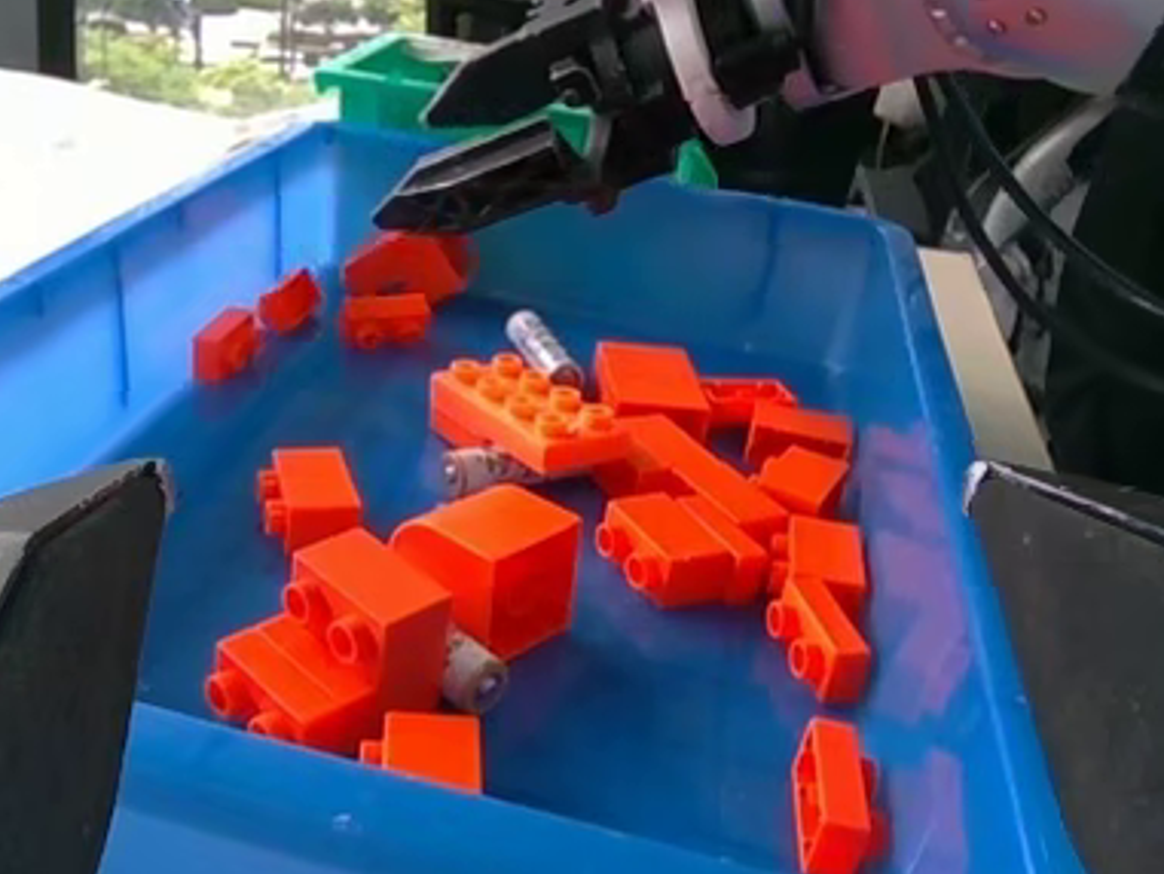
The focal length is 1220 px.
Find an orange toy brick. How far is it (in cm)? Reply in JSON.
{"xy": [505, 548], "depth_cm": 26.7}
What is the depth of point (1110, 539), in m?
0.08
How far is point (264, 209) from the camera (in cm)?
43.3
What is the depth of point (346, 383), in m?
0.40
